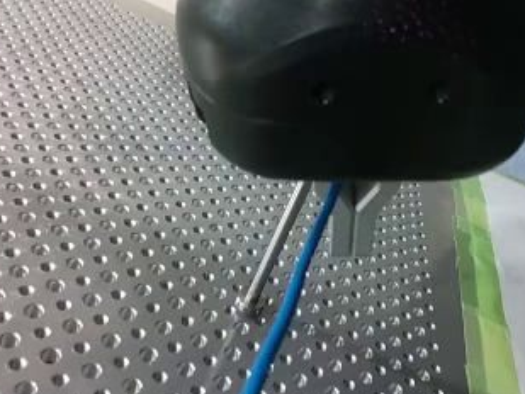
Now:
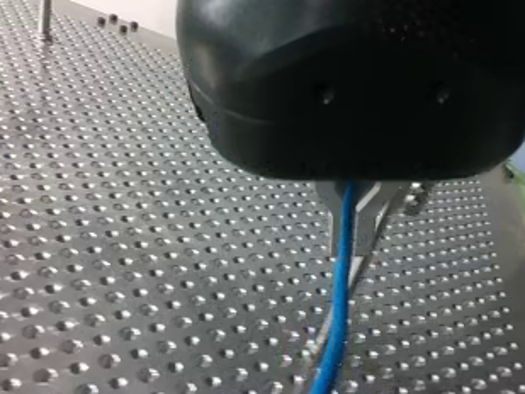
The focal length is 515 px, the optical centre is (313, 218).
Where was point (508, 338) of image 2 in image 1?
[427, 301]
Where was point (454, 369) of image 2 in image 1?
[372, 327]
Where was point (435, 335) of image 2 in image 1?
[358, 296]
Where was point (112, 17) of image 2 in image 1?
out of view
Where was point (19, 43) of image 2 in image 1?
out of view
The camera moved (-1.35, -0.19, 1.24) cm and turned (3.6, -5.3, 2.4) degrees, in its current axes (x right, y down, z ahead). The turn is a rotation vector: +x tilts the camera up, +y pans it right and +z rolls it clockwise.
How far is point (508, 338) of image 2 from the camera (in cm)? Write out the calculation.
Match in image 1: (427, 301)
Lens distortion: small
Corrected for the turn = (427, 301) rotated by (-3.6, 5.3, -2.4) degrees = (484, 331)
Shift in x = 484 - 508 = -24 px
Pixels from centre = 484 - 313 = 171 px
Depth = (focal length * move right - pixels from centre * move ahead) / shift = (515 * (-1.35) - 171 * 1.24) / (-24) = (-695.25 - 212.04) / (-24) = -907.29 / (-24) = 37.8 cm
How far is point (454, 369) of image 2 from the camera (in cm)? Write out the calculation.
Match in image 1: (372, 327)
Lens distortion: small
Corrected for the turn = (372, 327) rotated by (-3.6, 5.3, -2.4) degrees = (428, 360)
Shift in x = 428 - 454 = -26 px
Pixels from centre = 428 - 313 = 115 px
Depth = (focal length * move right - pixels from centre * move ahead) / shift = (515 * (-1.35) - 115 * 1.24) / (-26) = (-695.25 - 142.6) / (-26) = -837.85 / (-26) = 32.2 cm
